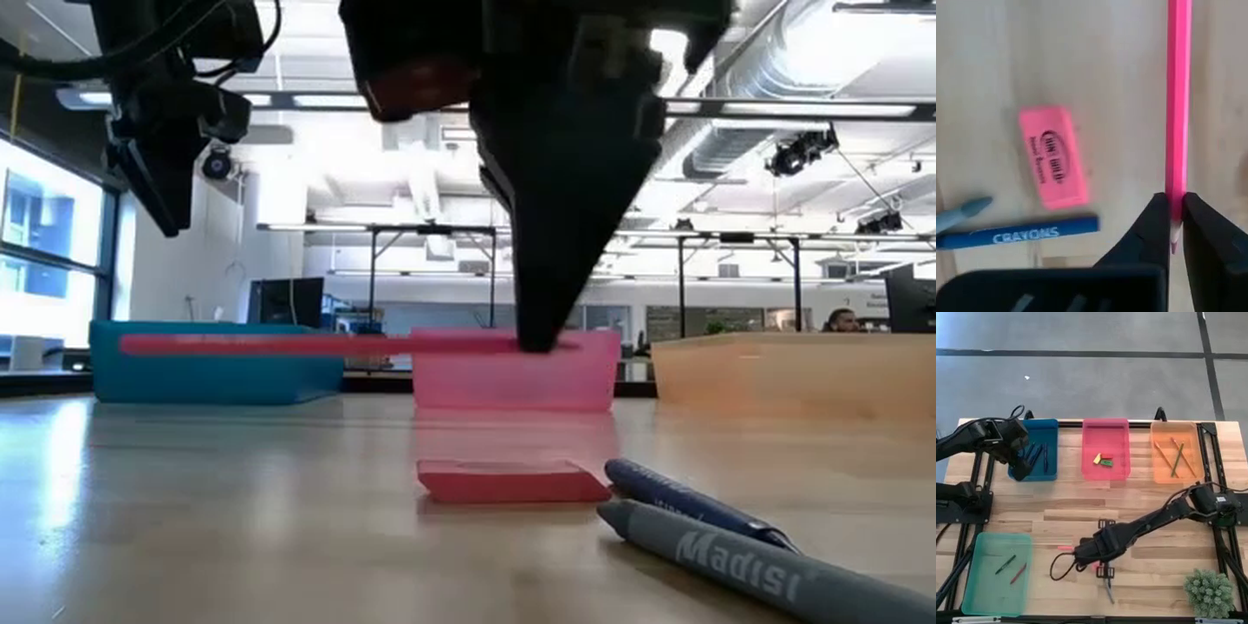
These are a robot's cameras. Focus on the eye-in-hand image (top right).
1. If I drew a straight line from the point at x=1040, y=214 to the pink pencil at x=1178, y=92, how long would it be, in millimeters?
95 millimeters
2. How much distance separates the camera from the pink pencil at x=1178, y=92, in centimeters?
9.2 centimeters
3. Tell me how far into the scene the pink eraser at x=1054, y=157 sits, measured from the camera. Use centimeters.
14.5 centimeters
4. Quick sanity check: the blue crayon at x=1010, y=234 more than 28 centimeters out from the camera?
No
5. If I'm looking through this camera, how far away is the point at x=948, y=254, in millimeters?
164 millimeters
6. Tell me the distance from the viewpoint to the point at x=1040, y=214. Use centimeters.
15.4 centimeters
